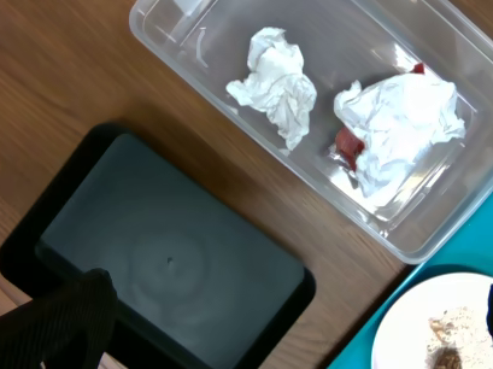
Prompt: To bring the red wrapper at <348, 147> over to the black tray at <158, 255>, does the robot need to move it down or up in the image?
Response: Down.

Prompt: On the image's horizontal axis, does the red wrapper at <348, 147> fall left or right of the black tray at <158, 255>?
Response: Right.

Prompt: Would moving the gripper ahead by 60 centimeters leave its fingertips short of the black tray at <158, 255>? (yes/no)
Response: No.

